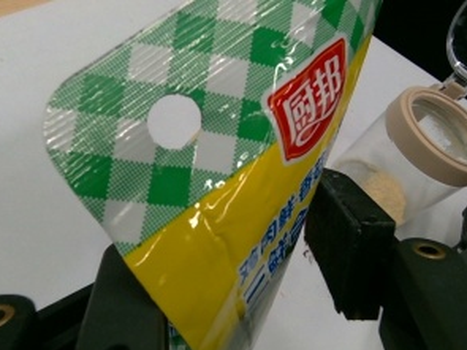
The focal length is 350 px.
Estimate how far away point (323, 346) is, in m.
0.224
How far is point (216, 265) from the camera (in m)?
0.065
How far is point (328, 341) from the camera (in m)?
0.227
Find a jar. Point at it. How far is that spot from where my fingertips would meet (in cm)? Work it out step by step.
Where the fingertips would meet: pixel (253, 196), depth: about 11.2 cm
Jar: pixel (421, 154), depth: about 22.3 cm
Ahead = object depth - fingertip depth = 22.3 - 11.2 = 11.1 cm
Right of the fingertips: about 12.0 cm
Down from the fingertips: about -2.5 cm
Total distance = sqrt(ahead^2 + right^2 + down^2) = sqrt(11.1^2 + 12.0^2 + (-2.5)^2) = 16.5 cm
